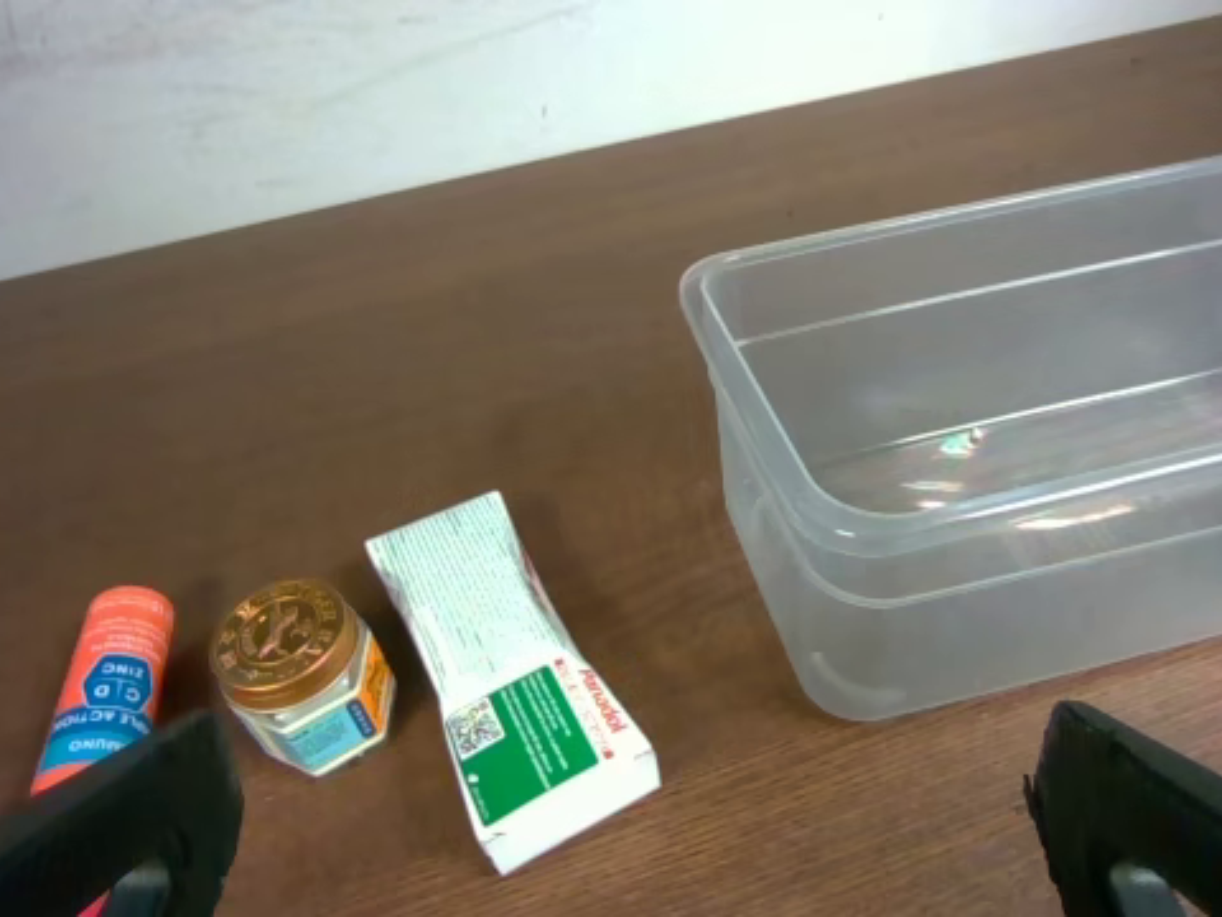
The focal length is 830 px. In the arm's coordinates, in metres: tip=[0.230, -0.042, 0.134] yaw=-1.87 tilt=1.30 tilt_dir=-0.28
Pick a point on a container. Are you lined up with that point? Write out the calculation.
Container: pixel (1085, 403)
Where the gripper would land, going straight down: below the picture
Error right in the picture ~ 0.175 m
Error up in the picture ~ 0.229 m
Picture right, in the arm's axes = (cos(yaw), sin(yaw)) = (cos(-1.87), sin(-1.87)) = (-0.295, -0.956)
Picture up, in the arm's axes = (-sin(yaw), cos(yaw)) = (0.956, -0.295)
Move = error right * picture right + error up * picture up = 0.175 * (-0.295, -0.956) + 0.229 * (0.956, -0.295) = (0.167, -0.235) m
Goal = tip + move = (0.230, -0.042) + (0.167, -0.235) = (0.397, -0.277) m
Distance to move = sqrt(0.167**2 + (-0.235)**2) = 0.288 m
Lined up (within 0.02 m)? 0.288 >= 0.02, so no
